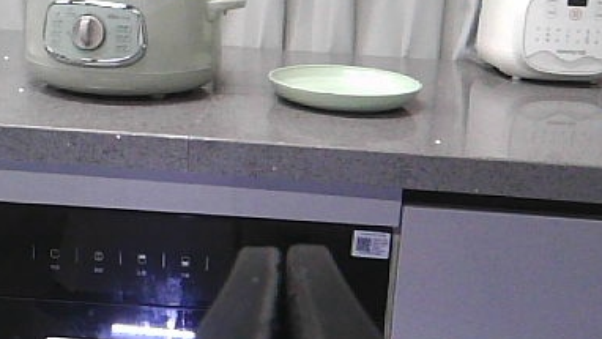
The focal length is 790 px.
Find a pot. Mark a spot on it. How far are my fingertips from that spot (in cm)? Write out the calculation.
Where the fingertips would meet: at (287, 307), depth ≈ 12.0 cm
Pot: at (100, 40), depth ≈ 89.1 cm
Forward = object depth − fingertip depth = 89.1 − 12.0 = 77.1 cm
Right of the fingertips ≈ -21.1 cm
Down from the fingertips ≈ -10.9 cm
Distance = √(forward² + right² + down²) = √(77.1² + (-21.1)² + (-10.9)²) = 80.7 cm
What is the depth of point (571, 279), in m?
0.84
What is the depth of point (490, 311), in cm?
85.0
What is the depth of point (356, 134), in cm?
86.1
